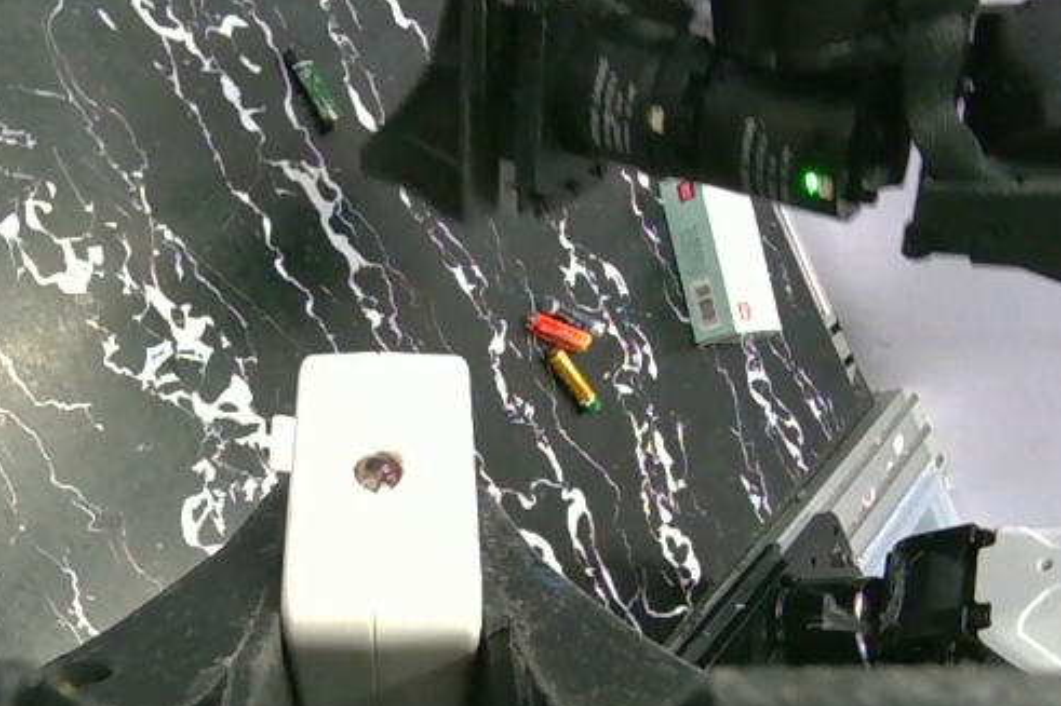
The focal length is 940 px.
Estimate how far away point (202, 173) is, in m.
0.412
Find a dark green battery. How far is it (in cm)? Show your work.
Position in the image: (301, 70)
Endpoints: (292, 48), (334, 126)
Apparent size = sqrt((334 - 292)^2 + (126 - 48)^2) = 89 px
Actual size: about 4.3 cm
Depth = focal length * actual size / apparent size = 940 * 4.3 / 89 = 45.4 cm
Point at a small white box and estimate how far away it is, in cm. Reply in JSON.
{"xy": [714, 232], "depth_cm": 59.9}
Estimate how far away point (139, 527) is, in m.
0.362
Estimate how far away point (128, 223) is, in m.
0.386
